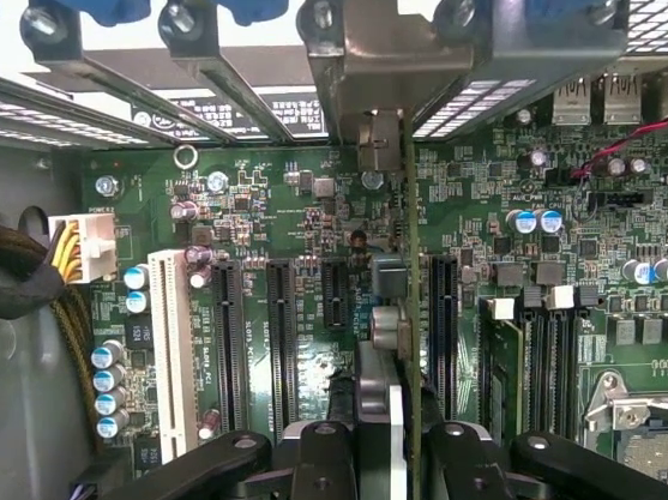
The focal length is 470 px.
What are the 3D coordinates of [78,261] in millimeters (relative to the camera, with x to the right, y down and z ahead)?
(-84, 4, 158)

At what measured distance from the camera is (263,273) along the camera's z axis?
182mm

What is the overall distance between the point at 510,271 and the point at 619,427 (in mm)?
77

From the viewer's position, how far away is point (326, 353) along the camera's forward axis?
0.18 metres

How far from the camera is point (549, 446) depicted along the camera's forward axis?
0.10m

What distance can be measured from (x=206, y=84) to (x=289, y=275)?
101 mm

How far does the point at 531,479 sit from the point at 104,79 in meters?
0.11

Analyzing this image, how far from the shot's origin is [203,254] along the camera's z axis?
0.17 m

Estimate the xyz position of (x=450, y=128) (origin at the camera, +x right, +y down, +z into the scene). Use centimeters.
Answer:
(3.6, -3.7, 14.4)

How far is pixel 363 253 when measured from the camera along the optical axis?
0.18 metres

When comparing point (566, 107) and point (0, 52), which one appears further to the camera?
point (566, 107)

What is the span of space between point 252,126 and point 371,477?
105mm

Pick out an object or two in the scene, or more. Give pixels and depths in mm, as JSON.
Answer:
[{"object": "green motherboard", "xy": [292, 209], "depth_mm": 179}, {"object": "gpu", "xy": [408, 309], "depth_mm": 125}]

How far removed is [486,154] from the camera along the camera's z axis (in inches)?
6.90

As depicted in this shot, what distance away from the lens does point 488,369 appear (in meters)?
0.18

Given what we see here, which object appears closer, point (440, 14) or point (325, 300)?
point (440, 14)

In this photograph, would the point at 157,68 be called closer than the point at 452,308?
Yes

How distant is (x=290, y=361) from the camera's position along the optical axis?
0.18m
